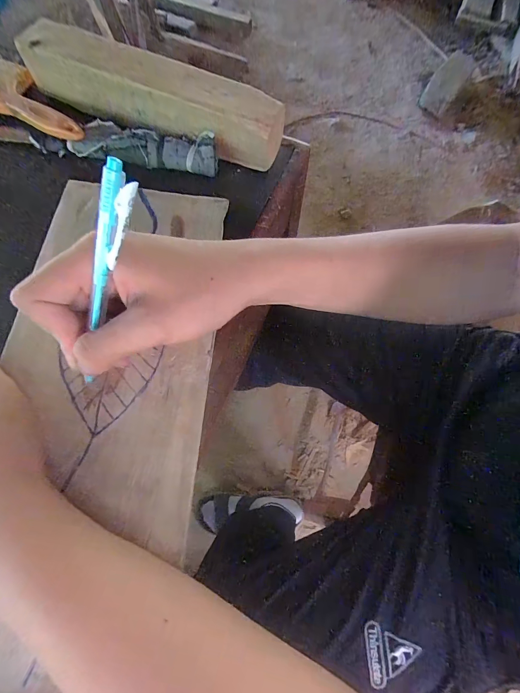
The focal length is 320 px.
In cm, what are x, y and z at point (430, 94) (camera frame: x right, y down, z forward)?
(77.5, -113.4, 146.9)

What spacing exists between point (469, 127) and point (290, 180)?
1593 mm

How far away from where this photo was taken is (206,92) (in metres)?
0.285

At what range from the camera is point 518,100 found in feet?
4.342

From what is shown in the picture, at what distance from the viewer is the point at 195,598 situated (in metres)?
0.157

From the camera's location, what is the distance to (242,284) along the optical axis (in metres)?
0.197

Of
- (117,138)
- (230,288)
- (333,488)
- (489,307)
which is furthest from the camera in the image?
(333,488)

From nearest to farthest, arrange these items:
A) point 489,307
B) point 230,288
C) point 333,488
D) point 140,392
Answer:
point 230,288
point 140,392
point 489,307
point 333,488

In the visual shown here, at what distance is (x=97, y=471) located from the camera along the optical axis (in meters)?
0.196

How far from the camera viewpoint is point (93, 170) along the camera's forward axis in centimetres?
31.7

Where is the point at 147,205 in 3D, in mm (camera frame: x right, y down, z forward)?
(-96, -119, 279)

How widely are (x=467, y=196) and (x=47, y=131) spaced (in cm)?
148.7

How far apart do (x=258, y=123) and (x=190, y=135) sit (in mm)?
71

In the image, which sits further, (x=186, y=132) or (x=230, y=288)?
(x=186, y=132)

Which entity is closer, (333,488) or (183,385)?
(183,385)

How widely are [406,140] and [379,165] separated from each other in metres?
0.224

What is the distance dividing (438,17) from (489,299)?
2010mm

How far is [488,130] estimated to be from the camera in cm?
138.4

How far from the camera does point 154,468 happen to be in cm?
19.8

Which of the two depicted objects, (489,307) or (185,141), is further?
(185,141)

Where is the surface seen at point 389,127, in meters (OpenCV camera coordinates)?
(0.556, -0.933, 1.390)

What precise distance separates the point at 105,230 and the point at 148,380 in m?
0.102

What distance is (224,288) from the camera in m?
0.192
